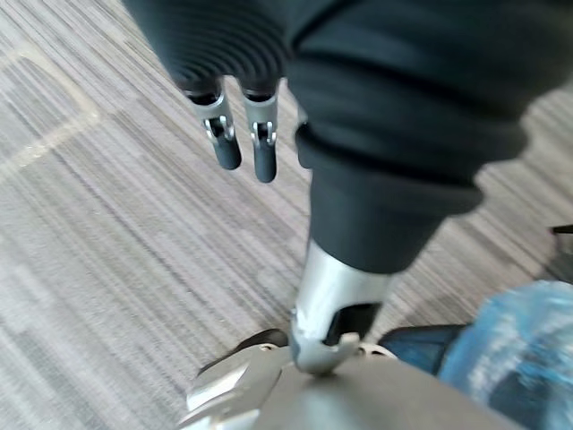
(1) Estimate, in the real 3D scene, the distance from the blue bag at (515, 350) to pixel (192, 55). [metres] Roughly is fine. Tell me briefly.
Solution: Roughly 0.40 metres in a straight line.
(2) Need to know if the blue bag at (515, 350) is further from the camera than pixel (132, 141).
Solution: No
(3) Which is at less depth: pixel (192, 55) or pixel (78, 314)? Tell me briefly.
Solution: Closer: pixel (192, 55)
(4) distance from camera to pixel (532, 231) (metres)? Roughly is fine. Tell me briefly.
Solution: 0.77 metres from the camera.
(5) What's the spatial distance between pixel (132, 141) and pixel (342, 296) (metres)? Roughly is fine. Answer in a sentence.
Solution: It comes to 0.74 metres.
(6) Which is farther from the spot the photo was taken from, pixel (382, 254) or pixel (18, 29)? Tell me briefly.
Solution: Farther: pixel (18, 29)
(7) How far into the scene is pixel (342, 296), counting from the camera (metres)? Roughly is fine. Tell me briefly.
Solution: Approximately 0.07 metres.
